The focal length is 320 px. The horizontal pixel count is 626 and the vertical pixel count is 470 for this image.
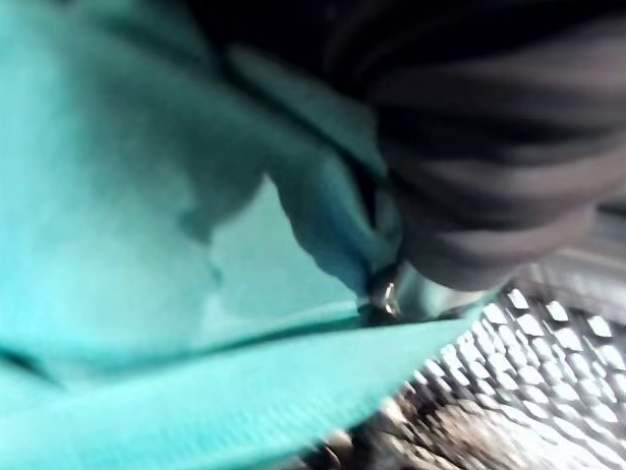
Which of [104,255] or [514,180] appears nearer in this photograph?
[514,180]

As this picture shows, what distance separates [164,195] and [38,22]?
0.179 ft

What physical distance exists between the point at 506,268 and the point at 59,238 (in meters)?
0.124

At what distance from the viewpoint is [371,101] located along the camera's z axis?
0.062 metres

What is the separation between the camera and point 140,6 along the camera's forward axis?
95mm

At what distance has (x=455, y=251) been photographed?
0.069 m

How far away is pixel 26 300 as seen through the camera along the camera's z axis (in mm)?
97

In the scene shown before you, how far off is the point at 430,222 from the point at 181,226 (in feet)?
0.259

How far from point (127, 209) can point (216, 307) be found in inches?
1.67

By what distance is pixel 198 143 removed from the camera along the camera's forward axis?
10.4 centimetres

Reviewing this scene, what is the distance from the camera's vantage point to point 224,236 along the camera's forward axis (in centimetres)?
10.6

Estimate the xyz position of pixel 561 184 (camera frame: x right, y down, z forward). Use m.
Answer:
(0.039, -0.008, 0.049)

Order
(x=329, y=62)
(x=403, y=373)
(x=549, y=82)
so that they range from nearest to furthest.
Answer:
(x=549, y=82) < (x=329, y=62) < (x=403, y=373)

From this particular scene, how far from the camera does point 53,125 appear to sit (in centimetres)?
9.6

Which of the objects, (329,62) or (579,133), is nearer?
(579,133)

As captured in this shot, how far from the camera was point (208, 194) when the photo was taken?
0.347ft

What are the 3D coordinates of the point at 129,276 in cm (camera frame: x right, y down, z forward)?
(-5.9, 1.3, 10.4)

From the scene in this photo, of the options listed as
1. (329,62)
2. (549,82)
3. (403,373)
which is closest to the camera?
(549,82)

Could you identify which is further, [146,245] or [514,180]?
[146,245]

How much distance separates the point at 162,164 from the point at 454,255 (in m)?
0.091

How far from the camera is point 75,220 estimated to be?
10.1 centimetres

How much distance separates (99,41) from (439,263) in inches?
4.44

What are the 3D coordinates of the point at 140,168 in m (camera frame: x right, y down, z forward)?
(-0.055, -0.021, 0.104)
